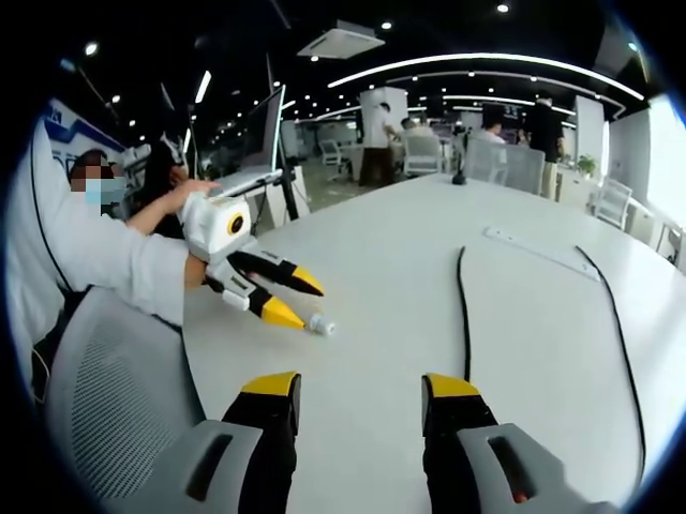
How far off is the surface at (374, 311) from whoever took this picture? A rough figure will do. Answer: About 293 millimetres
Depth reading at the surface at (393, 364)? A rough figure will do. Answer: About 221 millimetres
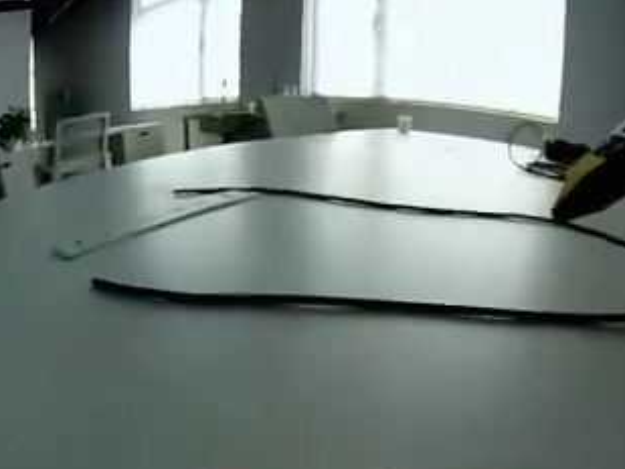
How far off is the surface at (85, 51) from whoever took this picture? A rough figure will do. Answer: About 4863 millimetres
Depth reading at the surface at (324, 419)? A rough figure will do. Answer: About 185 millimetres
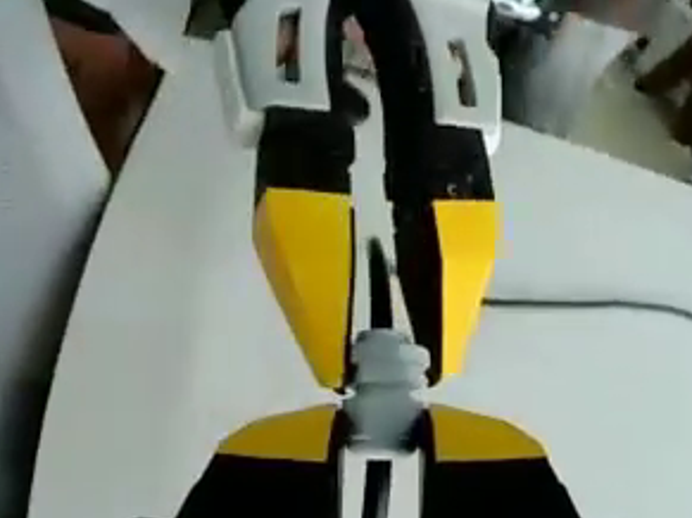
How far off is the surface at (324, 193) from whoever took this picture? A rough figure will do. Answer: About 117 millimetres
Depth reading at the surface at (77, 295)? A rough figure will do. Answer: About 281 millimetres
